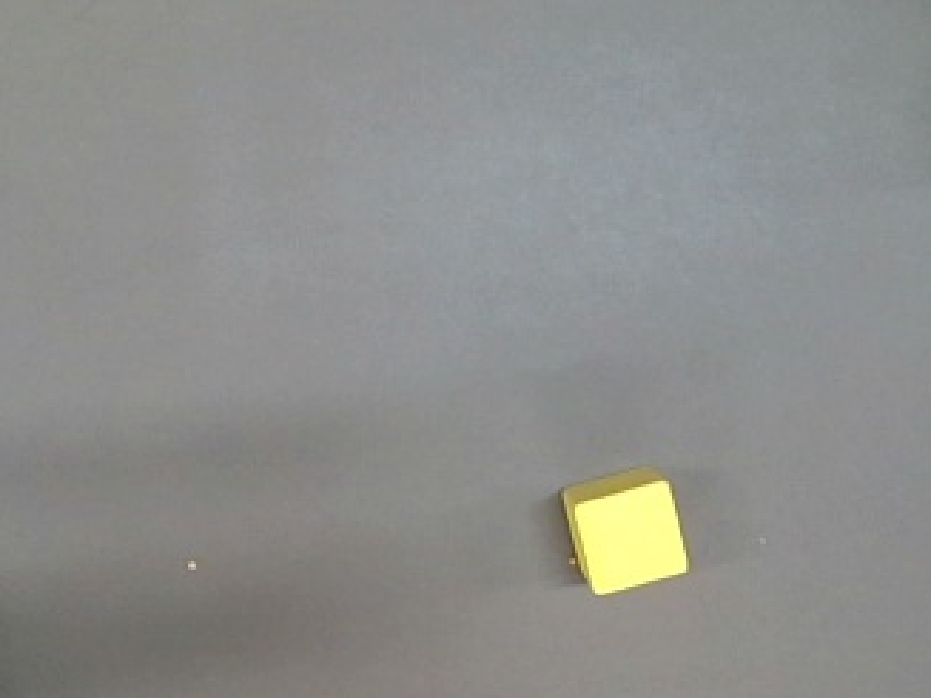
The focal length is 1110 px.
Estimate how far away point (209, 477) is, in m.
0.60
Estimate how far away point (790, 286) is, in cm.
57.6
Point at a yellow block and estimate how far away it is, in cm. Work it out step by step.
Pixel: (619, 517)
Edges: (612, 477), (640, 582)
Size in pixels = √((640 − 612)² + (582 − 477)²) = 109 px
Actual size ≈ 5.5 cm
Distance from the camera = focal length × actual size / size in pixels = 1110 × 5.5 / 109 = 56.0 cm
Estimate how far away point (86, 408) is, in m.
0.59
